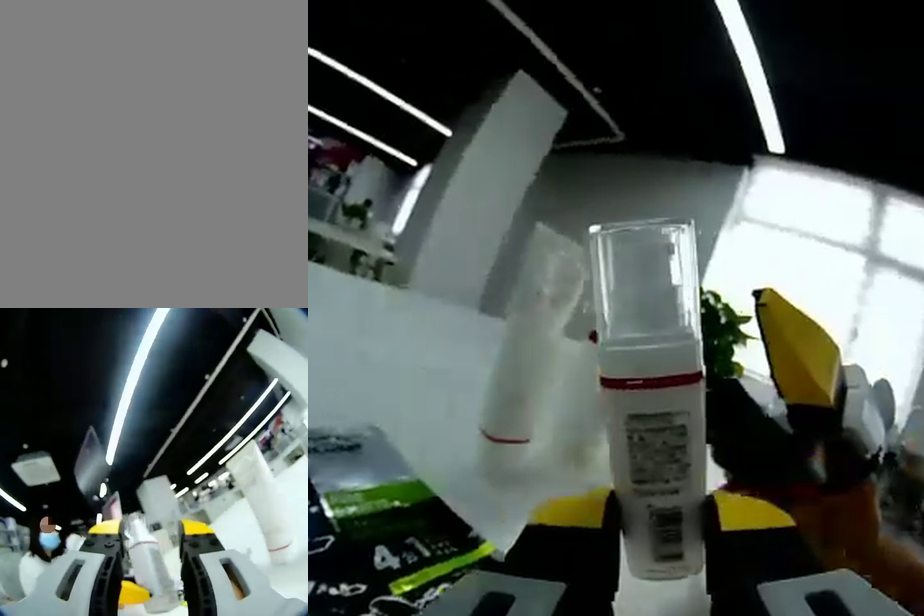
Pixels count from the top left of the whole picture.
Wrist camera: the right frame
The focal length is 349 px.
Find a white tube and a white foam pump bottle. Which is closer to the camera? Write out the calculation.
White tube: at (524, 350), depth ≈ 22.8 cm
White foam pump bottle: at (649, 411), depth ≈ 9.0 cm
Depths: 9.0 < 22.8
Closer to the camera: white foam pump bottle
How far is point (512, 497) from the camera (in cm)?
21.4
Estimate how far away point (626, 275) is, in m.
0.09
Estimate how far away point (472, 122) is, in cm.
221.8
